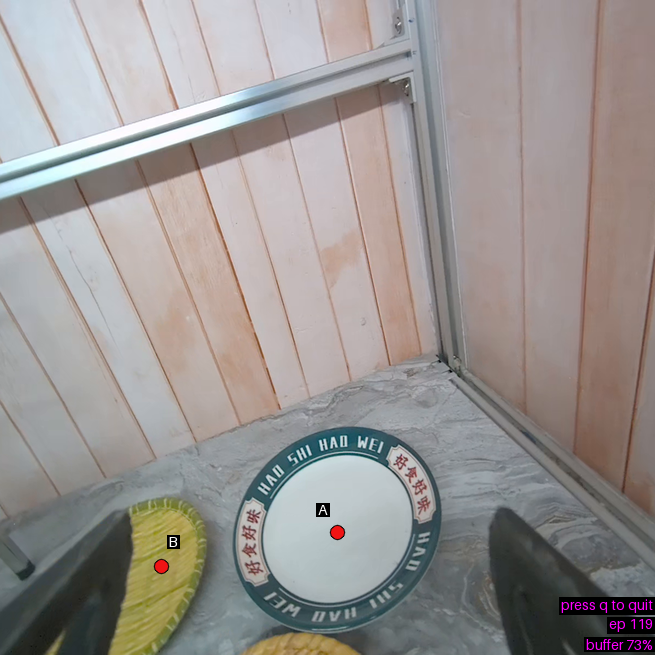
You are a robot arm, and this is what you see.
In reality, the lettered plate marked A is 0.203 m wide.
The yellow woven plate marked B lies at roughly 0.381 m from the camera.
